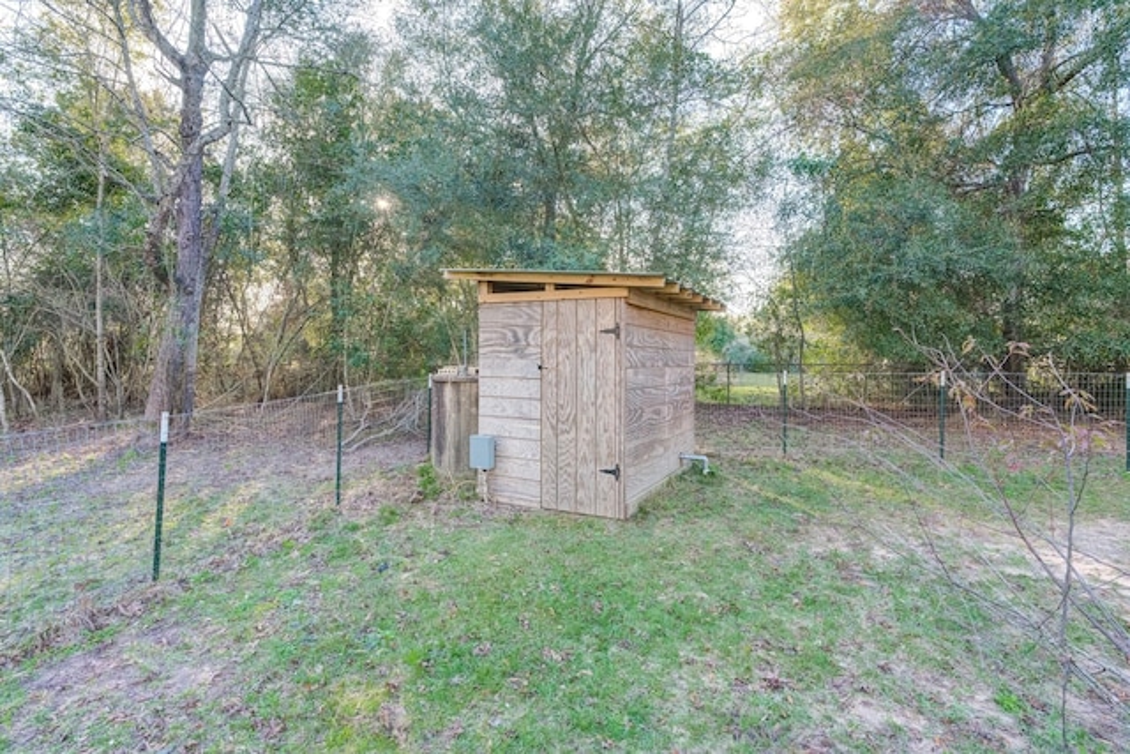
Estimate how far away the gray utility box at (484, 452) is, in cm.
413.7
